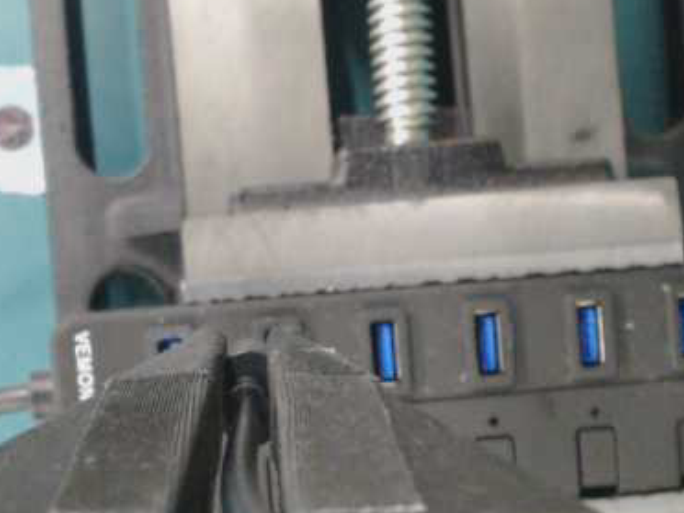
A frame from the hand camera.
Input: Roughly how far is the point at <523, 94> from the point at <677, 35> in the actual scene?
A: 3.3 inches
B: 5.3 inches
C: 8.5 inches
D: 2.1 inches
Output: D
Input: Estimate the distance between the camera and the point at <604, 352>.
A: 9.4 inches
B: 19.2 inches
Output: A
Input: What's the range from the camera to the point at <409, 370>?
A: 13.8 inches
B: 9.2 inches
Output: B
Input: Pick the nearer of the point at <471, 427> and the point at <61, 296>.
A: the point at <61, 296>
B: the point at <471, 427>
Output: B
Input: Let me know the depth of the point at <523, 94>.
A: 22.0 inches
B: 10.6 inches
Output: B
Input: For this image, determine the depth of the point at <677, 35>.
A: 2.9 inches
B: 1.4 inches
C: 11.7 inches
D: 5.8 inches
Output: C
Input: Find the distance between the point at <589, 124> and the camera.
A: 18.3 inches
B: 10.6 inches
Output: B
